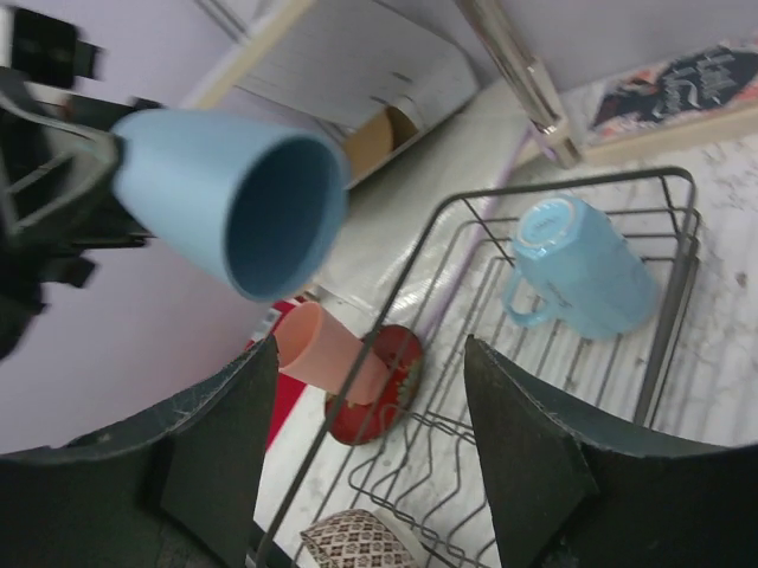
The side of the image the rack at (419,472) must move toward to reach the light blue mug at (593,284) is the right.
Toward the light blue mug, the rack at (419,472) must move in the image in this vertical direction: up.
